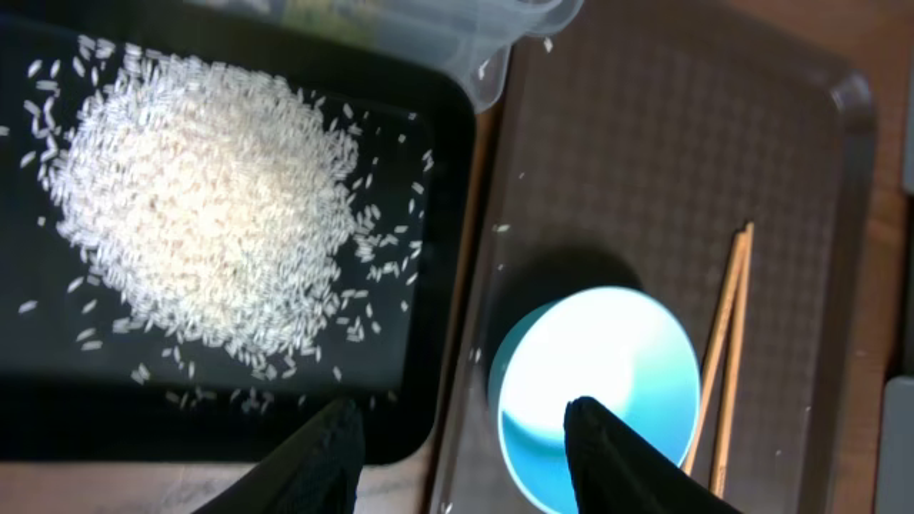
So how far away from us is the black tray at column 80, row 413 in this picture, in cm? 20.8
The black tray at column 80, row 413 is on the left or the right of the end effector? left
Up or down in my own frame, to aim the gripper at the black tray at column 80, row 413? down
